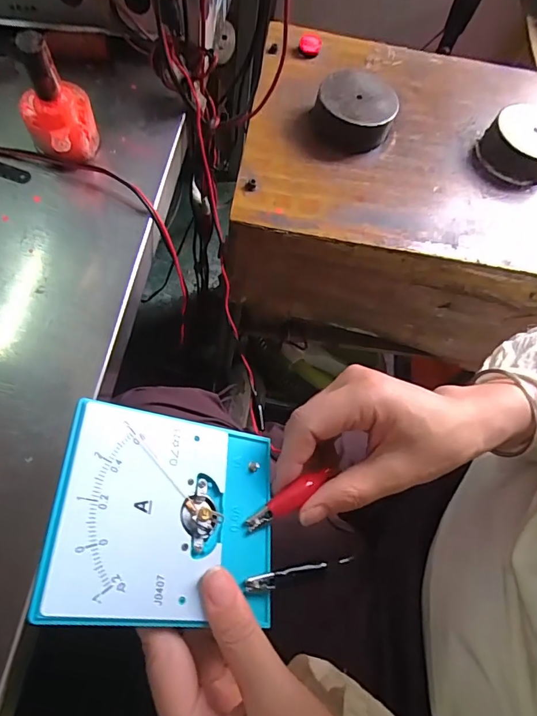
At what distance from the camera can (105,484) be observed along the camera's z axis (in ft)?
0.652

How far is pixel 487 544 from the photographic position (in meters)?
0.343

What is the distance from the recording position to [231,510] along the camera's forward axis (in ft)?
0.765

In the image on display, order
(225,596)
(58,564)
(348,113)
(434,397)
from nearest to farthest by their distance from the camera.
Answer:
(58,564)
(225,596)
(434,397)
(348,113)

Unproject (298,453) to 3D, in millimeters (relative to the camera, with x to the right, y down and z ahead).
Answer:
(16, 53, 243)

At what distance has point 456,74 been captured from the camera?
61.0 cm

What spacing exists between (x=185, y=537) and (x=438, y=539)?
0.795 feet

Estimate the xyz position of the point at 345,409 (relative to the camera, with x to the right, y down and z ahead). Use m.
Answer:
(0.041, 0.029, 0.241)

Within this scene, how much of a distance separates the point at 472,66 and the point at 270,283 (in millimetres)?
412

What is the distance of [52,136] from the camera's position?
11.18 inches

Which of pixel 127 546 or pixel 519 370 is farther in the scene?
pixel 519 370

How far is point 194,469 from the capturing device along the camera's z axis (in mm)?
227

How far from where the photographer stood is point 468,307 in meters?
0.553

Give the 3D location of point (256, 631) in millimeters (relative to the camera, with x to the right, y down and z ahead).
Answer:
(-6, 124, 196)

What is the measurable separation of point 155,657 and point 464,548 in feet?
0.844

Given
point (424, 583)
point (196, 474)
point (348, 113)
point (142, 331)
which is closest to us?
point (196, 474)

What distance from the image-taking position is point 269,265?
1.685 feet

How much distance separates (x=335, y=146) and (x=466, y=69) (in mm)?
251

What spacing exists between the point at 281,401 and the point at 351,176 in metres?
0.542

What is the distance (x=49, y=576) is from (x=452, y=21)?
1353mm

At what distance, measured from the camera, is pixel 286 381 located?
902mm

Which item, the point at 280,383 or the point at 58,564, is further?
the point at 280,383
